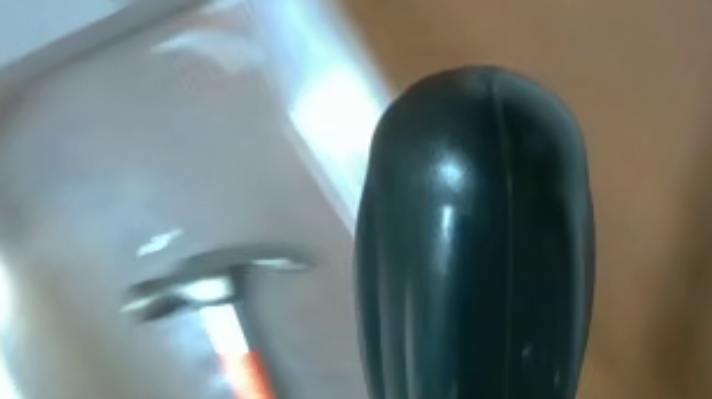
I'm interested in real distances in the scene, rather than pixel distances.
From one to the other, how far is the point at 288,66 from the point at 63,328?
0.468 ft

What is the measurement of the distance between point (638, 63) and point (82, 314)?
27.2cm

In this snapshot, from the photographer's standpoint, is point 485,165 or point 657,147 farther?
point 657,147

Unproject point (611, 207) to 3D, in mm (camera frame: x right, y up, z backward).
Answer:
(120, -4, -340)

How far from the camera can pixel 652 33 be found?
0.352 meters

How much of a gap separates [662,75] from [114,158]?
252mm

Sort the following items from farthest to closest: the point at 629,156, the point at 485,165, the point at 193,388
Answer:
the point at 629,156 → the point at 193,388 → the point at 485,165

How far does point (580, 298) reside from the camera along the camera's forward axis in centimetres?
7.5

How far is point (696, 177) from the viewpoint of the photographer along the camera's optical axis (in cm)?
34.5

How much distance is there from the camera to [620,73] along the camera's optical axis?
0.349 metres

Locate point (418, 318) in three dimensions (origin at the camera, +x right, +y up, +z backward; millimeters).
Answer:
(6, -12, -73)

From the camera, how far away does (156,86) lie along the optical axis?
13.19 inches

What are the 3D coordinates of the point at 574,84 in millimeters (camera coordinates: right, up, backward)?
(104, 54, -347)

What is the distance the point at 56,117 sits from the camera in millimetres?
331

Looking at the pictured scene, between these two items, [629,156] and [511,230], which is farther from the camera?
[629,156]

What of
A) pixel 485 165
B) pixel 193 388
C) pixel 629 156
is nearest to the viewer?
pixel 485 165

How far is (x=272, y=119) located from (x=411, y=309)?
269 mm

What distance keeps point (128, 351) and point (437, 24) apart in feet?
0.637

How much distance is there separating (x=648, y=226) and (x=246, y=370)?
0.192 m

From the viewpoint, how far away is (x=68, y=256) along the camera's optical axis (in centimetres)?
32.4

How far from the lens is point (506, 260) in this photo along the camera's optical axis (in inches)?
2.75

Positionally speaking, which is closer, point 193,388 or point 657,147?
point 193,388

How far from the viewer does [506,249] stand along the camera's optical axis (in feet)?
0.228
